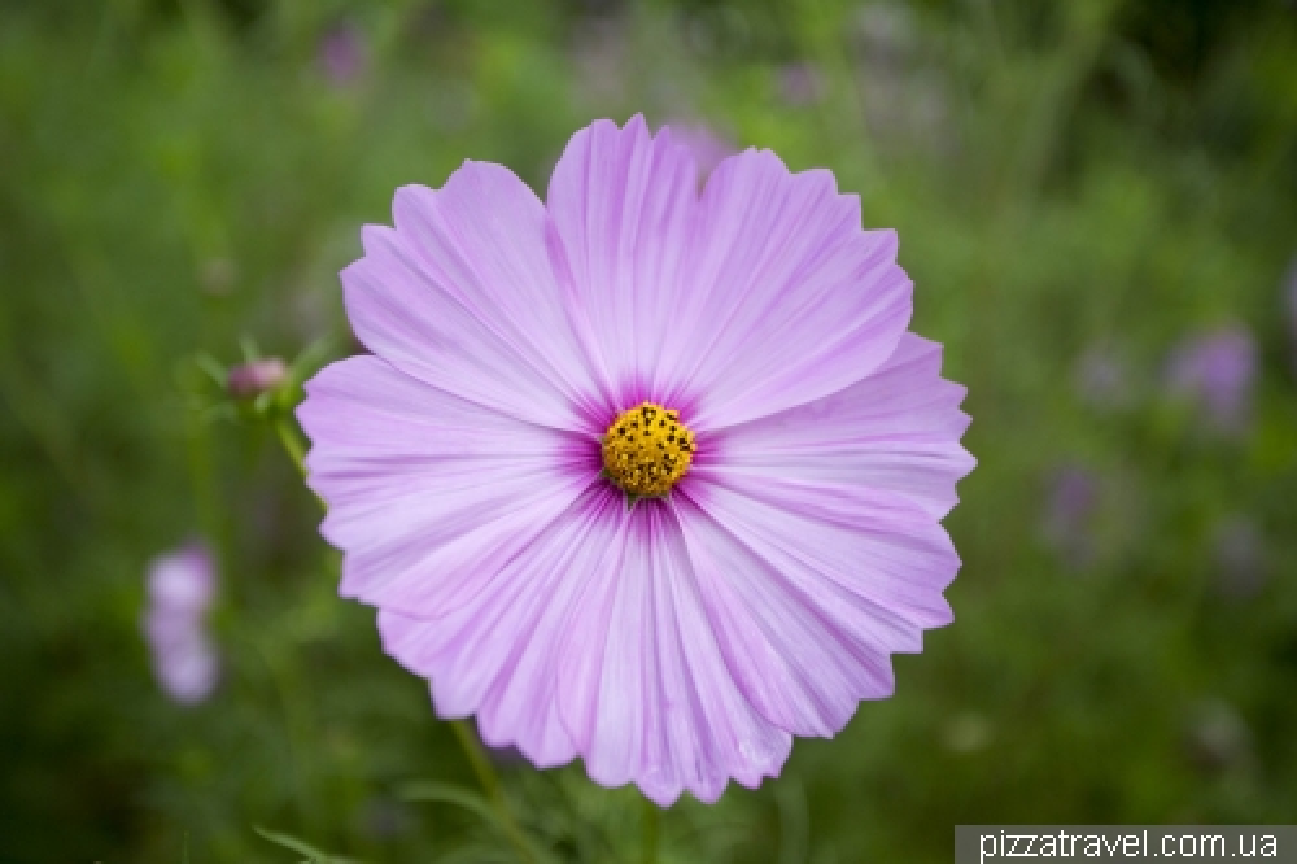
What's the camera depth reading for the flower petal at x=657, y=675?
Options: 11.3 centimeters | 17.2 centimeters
17.2 centimeters
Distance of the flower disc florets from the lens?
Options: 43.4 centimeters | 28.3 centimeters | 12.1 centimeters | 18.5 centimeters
18.5 centimeters
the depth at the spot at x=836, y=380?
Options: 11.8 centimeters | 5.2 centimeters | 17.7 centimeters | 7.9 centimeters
17.7 centimeters
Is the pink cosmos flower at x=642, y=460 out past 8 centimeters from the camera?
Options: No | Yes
Yes
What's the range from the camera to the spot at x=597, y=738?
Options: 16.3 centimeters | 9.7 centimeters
16.3 centimeters
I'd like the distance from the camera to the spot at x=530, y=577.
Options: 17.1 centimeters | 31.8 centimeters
17.1 centimeters
